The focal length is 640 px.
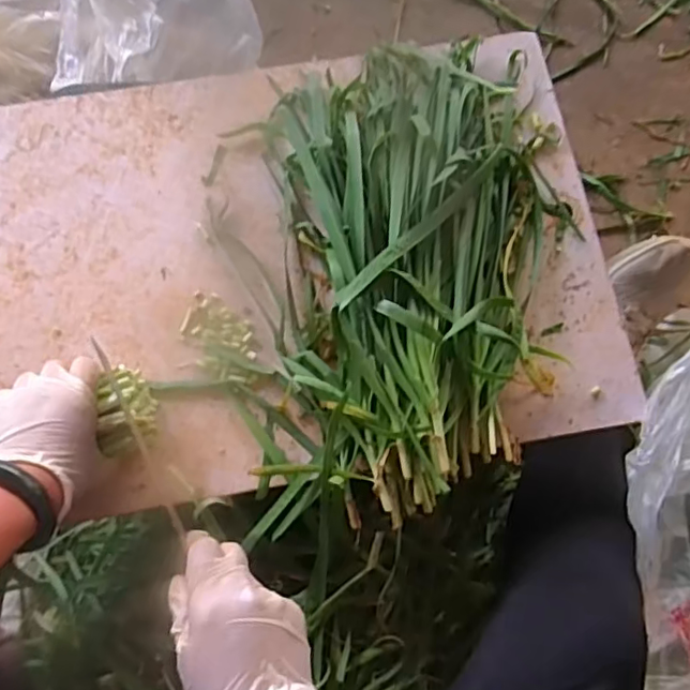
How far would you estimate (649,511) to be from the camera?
0.517 m

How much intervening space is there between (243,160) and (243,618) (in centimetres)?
42.2

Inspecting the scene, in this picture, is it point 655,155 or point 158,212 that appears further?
point 655,155

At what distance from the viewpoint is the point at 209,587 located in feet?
1.270

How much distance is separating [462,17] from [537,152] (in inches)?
22.75

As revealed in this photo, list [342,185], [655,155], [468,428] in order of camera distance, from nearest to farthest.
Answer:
[468,428], [342,185], [655,155]

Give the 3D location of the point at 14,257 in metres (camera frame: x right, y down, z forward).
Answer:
(-0.303, -0.080, 0.601)

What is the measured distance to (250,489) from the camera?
0.527 meters

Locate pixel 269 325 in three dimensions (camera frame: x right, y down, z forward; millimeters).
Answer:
(-65, -17, 562)

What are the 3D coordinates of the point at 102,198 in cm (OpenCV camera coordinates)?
(-22.8, -13.8, 61.6)

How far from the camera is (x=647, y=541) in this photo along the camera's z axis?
1.701 ft

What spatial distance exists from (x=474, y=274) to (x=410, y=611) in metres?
0.309

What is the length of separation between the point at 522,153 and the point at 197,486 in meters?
0.428

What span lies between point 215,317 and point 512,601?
342 mm

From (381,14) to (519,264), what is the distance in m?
0.710

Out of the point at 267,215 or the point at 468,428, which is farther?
the point at 267,215

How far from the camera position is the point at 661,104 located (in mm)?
1043

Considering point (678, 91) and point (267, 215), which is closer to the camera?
point (267, 215)

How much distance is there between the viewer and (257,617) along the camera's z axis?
1.263 ft

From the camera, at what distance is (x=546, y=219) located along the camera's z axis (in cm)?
60.3

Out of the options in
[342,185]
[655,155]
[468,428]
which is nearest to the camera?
[468,428]

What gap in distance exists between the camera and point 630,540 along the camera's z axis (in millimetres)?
530

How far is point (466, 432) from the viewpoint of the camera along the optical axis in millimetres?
522
